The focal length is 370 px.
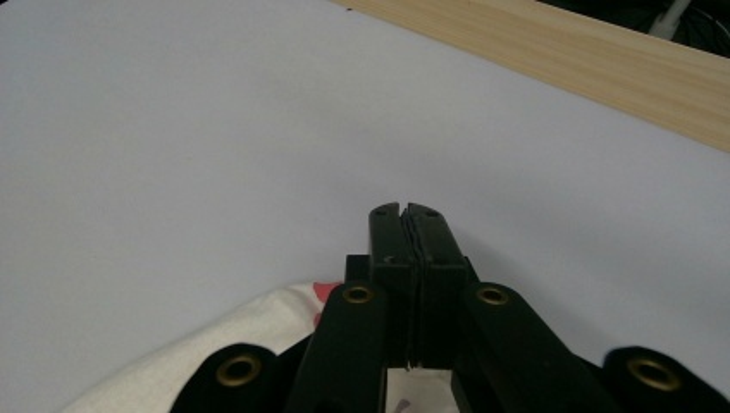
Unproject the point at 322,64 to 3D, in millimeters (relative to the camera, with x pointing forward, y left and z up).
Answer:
(197, 22, 76)

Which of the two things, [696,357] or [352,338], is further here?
[696,357]

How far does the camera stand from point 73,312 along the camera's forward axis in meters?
0.137

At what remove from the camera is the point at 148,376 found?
0.386 ft

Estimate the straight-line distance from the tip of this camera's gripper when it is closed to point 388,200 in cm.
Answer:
4.1

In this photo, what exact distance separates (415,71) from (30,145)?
19.3cm

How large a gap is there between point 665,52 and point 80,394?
1.063ft

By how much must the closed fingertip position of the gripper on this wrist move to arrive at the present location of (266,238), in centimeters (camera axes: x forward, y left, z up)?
(3.5, 4.7, -0.4)

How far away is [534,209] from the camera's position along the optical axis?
146 mm

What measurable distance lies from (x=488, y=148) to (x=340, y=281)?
3.38 inches

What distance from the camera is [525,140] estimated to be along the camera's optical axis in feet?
0.535

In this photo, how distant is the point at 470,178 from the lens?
155 mm

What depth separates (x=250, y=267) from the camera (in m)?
0.141

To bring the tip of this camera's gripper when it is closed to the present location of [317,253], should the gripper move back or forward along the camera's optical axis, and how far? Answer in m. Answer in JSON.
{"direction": "forward", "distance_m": 0.030}

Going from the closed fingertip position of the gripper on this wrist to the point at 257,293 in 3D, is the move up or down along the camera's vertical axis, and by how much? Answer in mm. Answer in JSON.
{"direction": "down", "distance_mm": 23}

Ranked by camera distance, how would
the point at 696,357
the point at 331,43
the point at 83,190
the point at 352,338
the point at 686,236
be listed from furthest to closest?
1. the point at 331,43
2. the point at 83,190
3. the point at 686,236
4. the point at 696,357
5. the point at 352,338

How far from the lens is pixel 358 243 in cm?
14.3

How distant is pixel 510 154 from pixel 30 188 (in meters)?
0.214

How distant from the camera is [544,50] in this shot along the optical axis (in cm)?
22.4

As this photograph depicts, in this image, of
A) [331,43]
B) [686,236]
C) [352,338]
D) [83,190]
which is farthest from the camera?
[331,43]

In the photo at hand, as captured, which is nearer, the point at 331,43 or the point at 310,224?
the point at 310,224

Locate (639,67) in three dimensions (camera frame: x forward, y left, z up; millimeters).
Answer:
(212, -158, 80)

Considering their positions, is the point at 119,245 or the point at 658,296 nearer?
the point at 658,296

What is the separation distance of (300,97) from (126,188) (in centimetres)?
8.9

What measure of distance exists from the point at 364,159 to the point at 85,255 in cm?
12.0

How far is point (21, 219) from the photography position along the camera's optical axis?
0.522 feet

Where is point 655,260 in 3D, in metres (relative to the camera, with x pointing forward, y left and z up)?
(0.132, -0.104, -0.019)
